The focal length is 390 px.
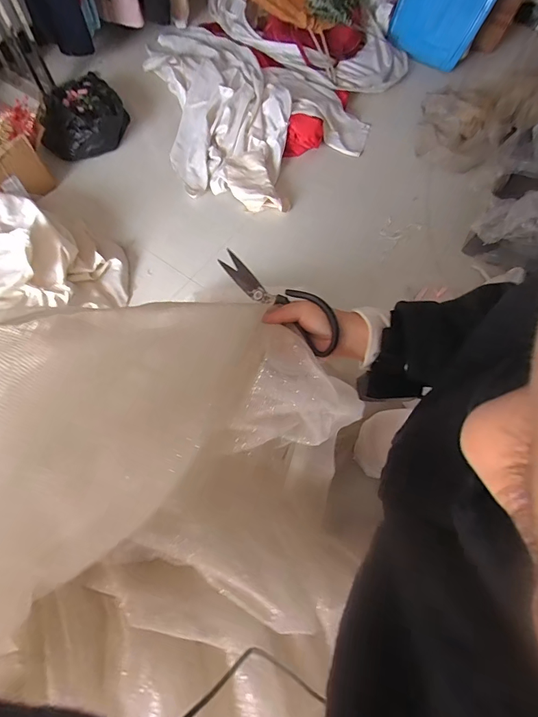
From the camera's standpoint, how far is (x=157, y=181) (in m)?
1.605

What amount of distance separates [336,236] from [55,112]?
132.0cm

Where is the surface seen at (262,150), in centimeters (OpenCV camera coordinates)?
(-2.4, -91.8, 163.0)

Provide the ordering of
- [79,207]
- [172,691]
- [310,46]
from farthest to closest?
[310,46]
[79,207]
[172,691]

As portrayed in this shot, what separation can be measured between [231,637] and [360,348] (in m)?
0.433

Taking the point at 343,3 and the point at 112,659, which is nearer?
the point at 112,659

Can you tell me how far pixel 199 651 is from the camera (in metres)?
0.549

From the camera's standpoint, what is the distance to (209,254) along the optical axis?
169.2 centimetres

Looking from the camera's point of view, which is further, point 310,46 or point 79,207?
point 310,46

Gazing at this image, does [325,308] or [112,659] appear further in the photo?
[112,659]

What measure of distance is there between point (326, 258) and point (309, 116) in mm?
633

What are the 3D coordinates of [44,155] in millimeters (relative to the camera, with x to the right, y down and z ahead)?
(-1019, -930, 1691)

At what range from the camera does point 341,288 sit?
1.670m

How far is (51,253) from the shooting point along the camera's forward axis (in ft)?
4.416

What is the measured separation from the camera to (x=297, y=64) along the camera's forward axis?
70.40 inches

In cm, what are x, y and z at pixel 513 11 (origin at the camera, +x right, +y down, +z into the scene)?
(127.7, -181.2, 188.2)

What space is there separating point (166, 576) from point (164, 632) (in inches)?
2.46

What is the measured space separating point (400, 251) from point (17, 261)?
4.775 feet

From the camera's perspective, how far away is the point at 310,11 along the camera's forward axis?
171.9 centimetres

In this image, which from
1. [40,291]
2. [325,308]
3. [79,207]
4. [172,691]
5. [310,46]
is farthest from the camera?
[310,46]

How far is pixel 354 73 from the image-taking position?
1.787 m

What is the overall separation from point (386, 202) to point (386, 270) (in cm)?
34.7

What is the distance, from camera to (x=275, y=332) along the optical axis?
0.438 metres
